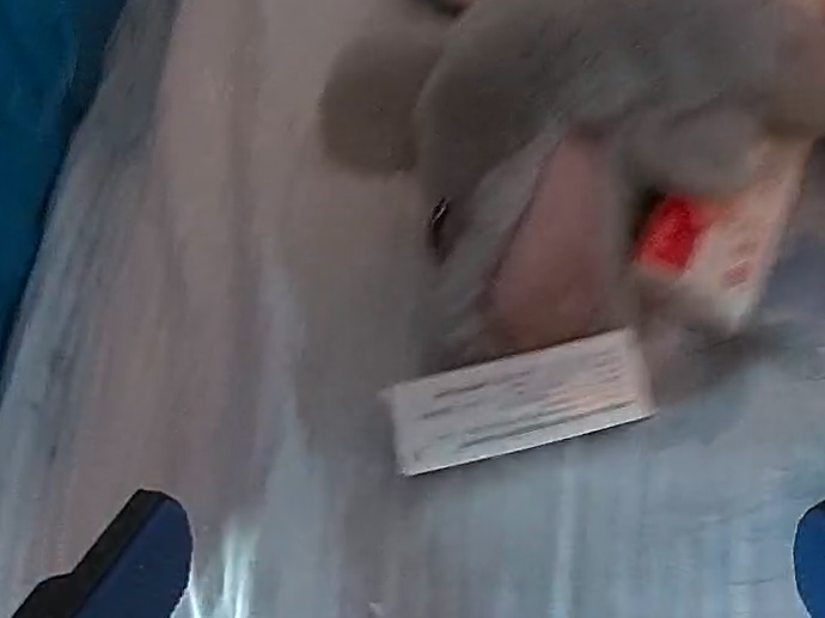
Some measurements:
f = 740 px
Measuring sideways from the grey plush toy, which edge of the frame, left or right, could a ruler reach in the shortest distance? right
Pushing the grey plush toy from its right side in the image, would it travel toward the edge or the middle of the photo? the middle
